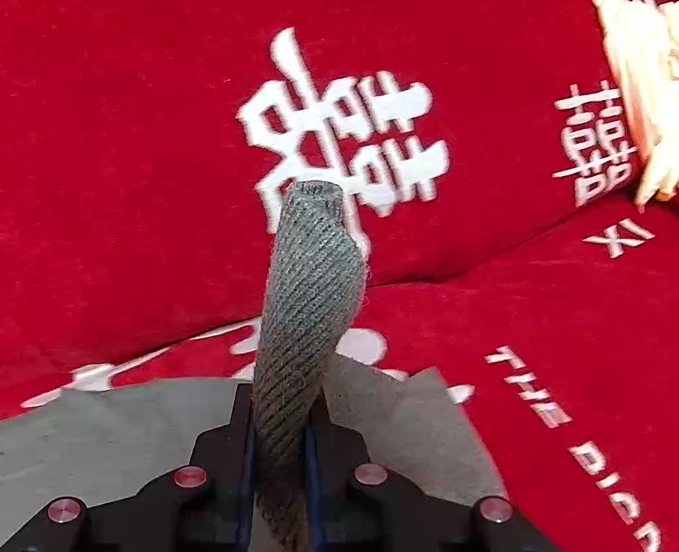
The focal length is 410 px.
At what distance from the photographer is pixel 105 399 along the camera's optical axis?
317mm

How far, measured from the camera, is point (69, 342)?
1.005 feet

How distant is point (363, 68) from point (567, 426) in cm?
35.2

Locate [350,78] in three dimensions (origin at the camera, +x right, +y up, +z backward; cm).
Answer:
(1.5, 17.6, -34.1)

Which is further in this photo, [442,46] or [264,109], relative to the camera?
[442,46]

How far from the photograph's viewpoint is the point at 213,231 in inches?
12.55

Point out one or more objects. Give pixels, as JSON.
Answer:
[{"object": "cream garment", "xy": [649, 90]}]

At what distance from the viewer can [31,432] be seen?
29.0 centimetres

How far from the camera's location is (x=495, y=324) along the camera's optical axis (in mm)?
383

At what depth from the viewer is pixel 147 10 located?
0.261 metres

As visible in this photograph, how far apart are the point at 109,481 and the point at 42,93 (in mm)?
319

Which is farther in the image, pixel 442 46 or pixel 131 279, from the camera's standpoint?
pixel 442 46

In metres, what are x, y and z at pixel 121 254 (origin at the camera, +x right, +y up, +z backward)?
(-0.173, 0.019, -0.297)

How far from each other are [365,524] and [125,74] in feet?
1.107

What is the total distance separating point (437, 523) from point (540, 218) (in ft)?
1.504

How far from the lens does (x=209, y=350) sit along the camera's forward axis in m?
0.380

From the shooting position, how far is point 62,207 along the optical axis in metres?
0.271

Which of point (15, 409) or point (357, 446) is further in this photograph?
point (15, 409)
